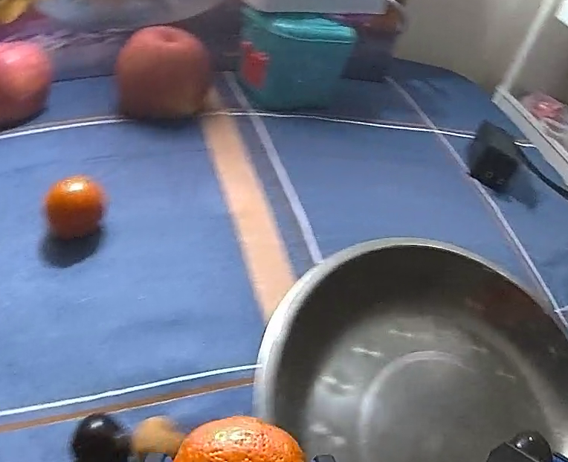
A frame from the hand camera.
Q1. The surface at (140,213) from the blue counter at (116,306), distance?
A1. approx. 0.069 m

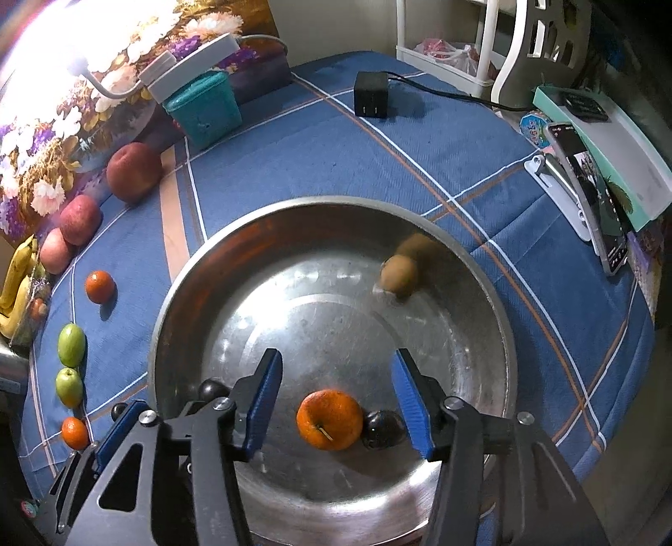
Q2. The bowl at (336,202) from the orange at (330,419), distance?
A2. approx. 0.131 m

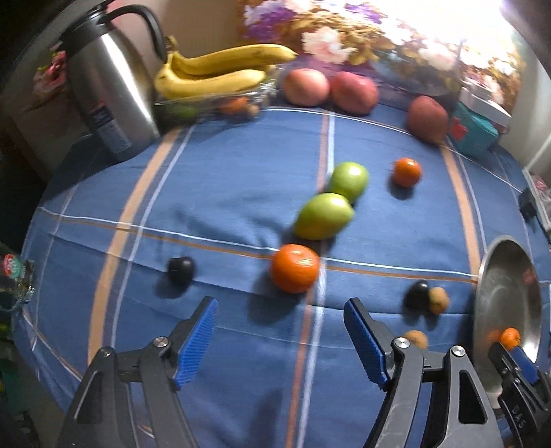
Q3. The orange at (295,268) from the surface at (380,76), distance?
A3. approx. 0.358 m

